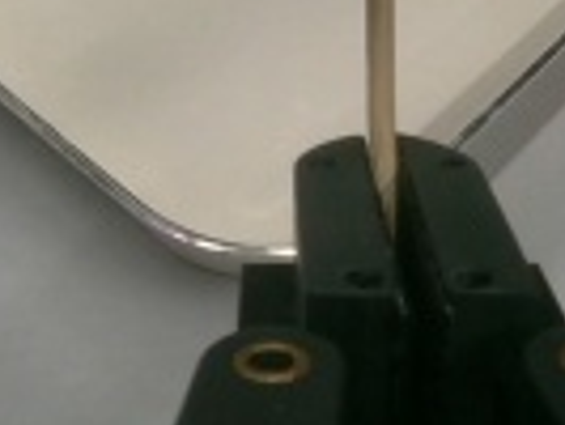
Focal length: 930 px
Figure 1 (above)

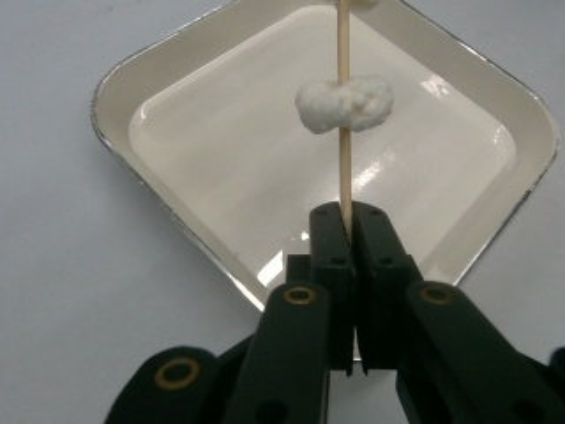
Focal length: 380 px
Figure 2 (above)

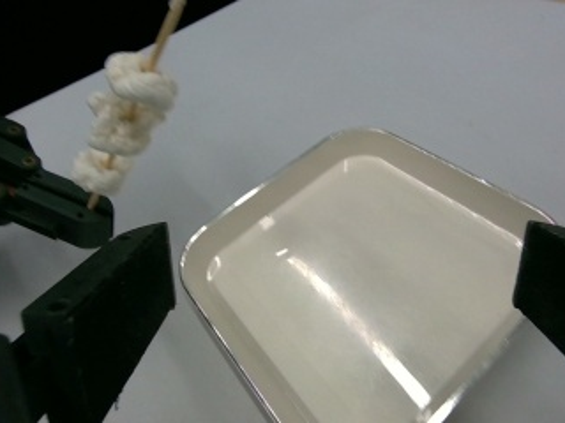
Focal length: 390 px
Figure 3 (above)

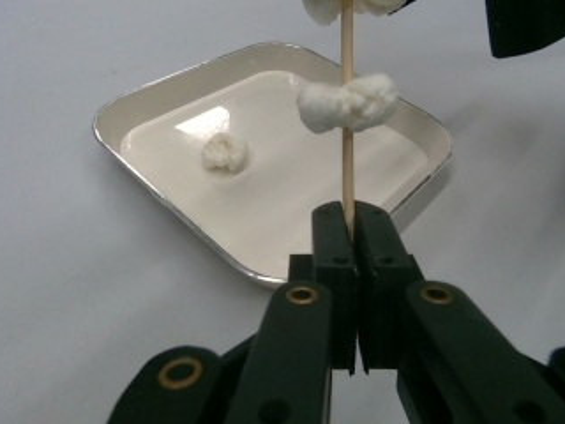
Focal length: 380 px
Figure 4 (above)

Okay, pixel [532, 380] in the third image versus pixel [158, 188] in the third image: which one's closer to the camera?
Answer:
Should be pixel [532, 380] in the third image.
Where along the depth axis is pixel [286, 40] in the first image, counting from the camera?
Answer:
Approximately 19.8 centimetres.
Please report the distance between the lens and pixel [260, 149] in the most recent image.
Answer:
Pixel [260, 149] in the most recent image sits about 21.4 centimetres away.
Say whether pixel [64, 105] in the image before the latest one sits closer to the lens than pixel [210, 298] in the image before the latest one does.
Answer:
no
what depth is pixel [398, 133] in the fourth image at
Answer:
23.4 centimetres.
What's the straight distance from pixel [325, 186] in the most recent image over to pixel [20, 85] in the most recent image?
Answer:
Straight line: 19.6 centimetres.
